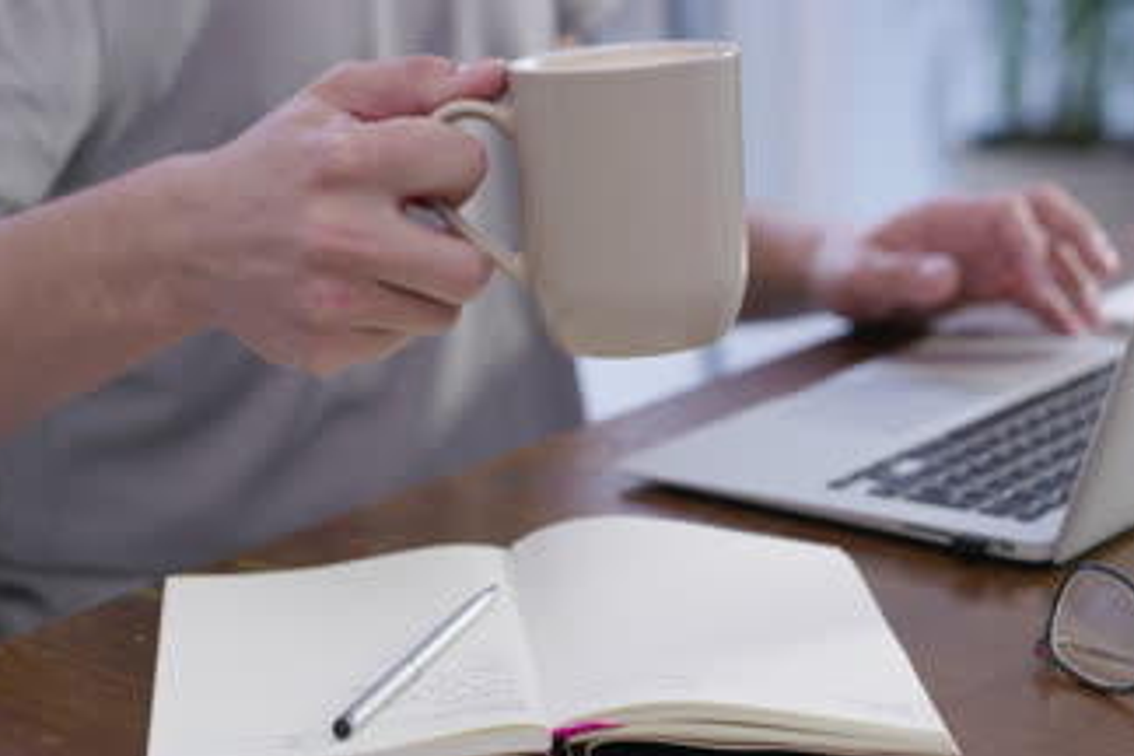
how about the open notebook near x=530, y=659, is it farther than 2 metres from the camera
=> No
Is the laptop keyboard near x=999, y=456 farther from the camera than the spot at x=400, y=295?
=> Yes
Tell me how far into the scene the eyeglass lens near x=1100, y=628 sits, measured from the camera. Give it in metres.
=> 1.025 metres
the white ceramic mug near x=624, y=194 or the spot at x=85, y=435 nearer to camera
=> The white ceramic mug near x=624, y=194
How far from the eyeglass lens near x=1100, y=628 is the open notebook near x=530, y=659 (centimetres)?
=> 21.5 centimetres
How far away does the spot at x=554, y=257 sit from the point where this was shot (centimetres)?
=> 100.6 centimetres
